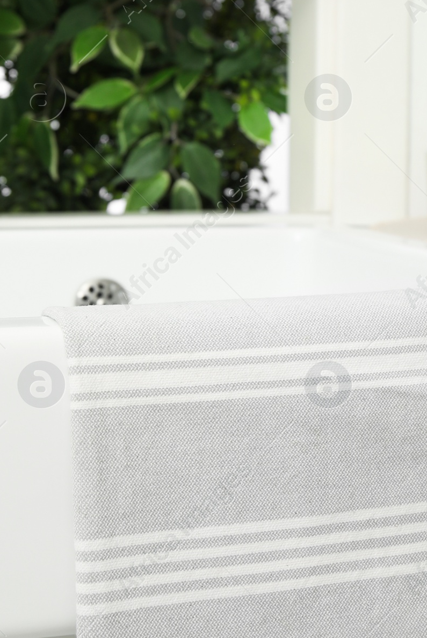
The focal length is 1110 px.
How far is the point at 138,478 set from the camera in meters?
0.47

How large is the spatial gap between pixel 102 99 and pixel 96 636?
1.07 metres

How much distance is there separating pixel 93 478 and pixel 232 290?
0.54m

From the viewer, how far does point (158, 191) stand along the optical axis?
1461 mm

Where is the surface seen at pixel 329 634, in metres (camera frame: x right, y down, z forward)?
(0.05, 0.14, 0.52)

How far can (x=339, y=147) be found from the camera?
117 centimetres

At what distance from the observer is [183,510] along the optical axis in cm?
48

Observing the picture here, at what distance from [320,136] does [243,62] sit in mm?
422

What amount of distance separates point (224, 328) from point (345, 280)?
0.46 meters

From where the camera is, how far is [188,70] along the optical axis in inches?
59.6

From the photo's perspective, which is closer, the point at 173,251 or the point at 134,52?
the point at 173,251

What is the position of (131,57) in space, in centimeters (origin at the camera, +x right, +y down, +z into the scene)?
(-11, -34, 142)

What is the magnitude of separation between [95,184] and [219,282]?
0.90 m

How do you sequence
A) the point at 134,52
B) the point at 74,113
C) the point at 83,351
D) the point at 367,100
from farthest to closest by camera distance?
the point at 74,113
the point at 134,52
the point at 367,100
the point at 83,351

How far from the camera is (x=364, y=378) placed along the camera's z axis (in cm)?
51

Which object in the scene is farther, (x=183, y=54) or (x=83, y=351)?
(x=183, y=54)

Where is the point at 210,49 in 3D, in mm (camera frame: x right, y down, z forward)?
(-5, -418, 1692)

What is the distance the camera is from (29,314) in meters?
0.96

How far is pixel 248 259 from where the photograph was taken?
102 centimetres

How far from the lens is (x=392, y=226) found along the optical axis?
3.62 ft

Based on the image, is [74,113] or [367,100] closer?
[367,100]

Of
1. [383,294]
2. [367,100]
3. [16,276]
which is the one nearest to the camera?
[383,294]

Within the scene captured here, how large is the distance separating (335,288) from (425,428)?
44 centimetres
